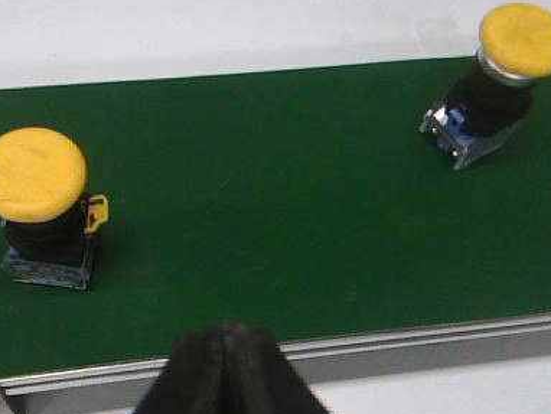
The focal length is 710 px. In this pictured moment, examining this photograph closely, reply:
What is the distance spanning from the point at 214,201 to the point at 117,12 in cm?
20.3

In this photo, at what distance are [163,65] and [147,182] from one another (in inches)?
5.72

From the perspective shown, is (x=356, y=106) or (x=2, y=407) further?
(x=356, y=106)

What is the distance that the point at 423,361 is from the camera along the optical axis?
37.8cm

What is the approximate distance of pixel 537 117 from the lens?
0.38 meters

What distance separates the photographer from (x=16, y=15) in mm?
454

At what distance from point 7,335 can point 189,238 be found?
3.45 inches

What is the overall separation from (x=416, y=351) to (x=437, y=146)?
0.11 meters

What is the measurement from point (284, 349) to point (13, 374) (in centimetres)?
11.2

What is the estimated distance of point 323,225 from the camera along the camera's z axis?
0.33m

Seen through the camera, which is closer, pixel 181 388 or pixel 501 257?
pixel 181 388

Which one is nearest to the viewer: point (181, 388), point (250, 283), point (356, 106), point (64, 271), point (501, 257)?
point (181, 388)

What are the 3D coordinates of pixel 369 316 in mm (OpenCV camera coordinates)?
(41, 47, 310)

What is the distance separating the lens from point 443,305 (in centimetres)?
31.7

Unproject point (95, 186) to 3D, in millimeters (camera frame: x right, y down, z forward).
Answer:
(-84, -9, 324)

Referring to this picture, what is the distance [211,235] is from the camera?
319mm

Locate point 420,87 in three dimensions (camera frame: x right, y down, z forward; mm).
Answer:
(75, -62, 378)

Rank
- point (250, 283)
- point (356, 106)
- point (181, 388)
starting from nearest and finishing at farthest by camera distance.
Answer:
1. point (181, 388)
2. point (250, 283)
3. point (356, 106)

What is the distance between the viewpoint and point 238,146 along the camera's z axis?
0.35 meters

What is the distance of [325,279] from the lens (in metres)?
0.32

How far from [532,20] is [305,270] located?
5.50 inches

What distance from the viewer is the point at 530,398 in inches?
14.77

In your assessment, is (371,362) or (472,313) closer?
(472,313)
